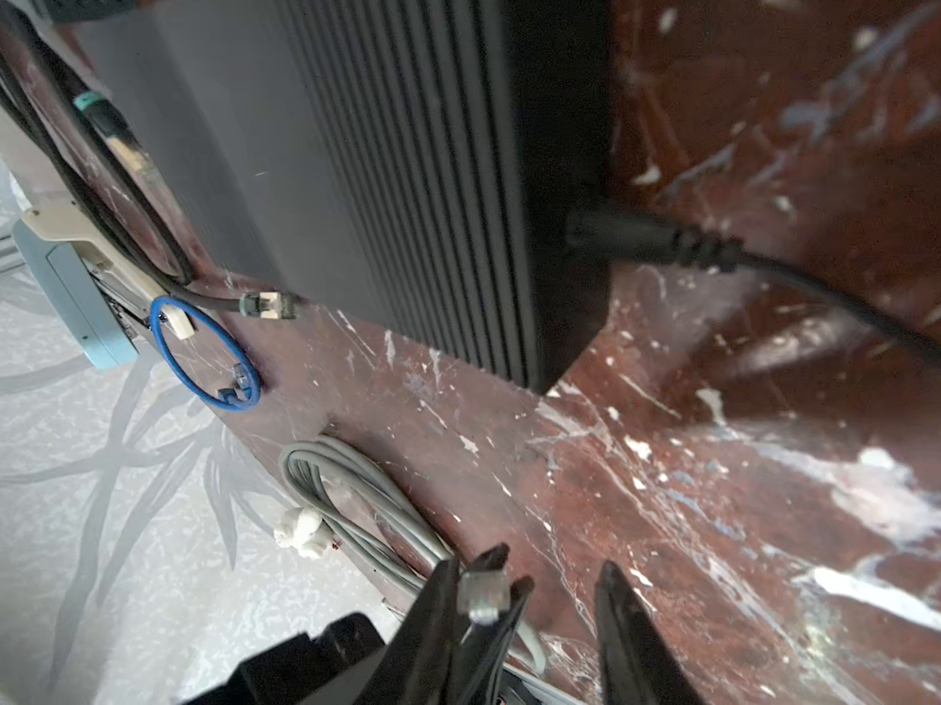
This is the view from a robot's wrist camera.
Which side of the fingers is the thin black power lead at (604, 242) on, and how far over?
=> Right: 1.4cm
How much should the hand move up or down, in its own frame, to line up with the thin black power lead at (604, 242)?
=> Up: 7.2cm
